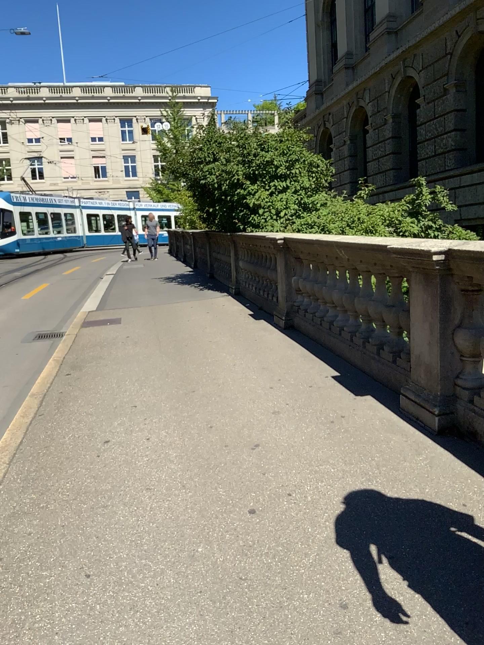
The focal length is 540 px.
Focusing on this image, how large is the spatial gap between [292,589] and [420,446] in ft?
4.37

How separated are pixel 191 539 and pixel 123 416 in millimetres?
1632

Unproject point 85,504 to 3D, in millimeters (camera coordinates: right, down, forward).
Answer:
(-761, 888, 2605)

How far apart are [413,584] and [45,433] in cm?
249

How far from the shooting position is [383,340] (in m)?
4.03

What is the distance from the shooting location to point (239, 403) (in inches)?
152

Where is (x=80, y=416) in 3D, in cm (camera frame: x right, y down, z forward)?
(-114, 67, 377)

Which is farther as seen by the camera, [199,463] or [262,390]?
[262,390]

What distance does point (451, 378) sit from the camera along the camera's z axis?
9.88 ft

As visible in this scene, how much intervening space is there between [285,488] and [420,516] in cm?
64

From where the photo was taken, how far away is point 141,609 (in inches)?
73.4

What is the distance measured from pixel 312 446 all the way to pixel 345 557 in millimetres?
1009

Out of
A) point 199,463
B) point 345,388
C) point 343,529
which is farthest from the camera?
point 345,388

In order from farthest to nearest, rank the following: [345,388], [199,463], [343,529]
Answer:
[345,388], [199,463], [343,529]

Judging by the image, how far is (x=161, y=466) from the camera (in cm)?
295

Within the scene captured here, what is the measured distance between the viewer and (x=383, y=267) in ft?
12.6

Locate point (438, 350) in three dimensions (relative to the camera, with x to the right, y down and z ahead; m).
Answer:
(1.11, 0.17, 3.05)

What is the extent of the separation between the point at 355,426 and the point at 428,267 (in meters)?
1.04

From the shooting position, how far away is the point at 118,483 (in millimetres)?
2779

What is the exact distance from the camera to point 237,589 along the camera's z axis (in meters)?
1.93

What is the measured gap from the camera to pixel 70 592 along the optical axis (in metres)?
1.98
